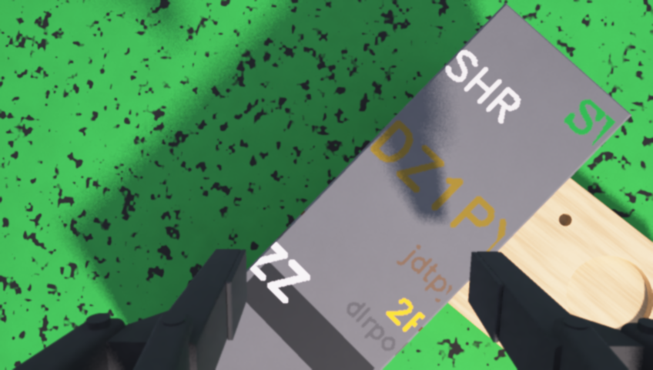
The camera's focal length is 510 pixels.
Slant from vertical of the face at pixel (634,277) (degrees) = 90
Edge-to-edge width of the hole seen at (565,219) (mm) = 6
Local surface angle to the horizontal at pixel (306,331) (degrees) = 0
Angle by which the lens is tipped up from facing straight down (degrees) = 5
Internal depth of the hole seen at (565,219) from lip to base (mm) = 6
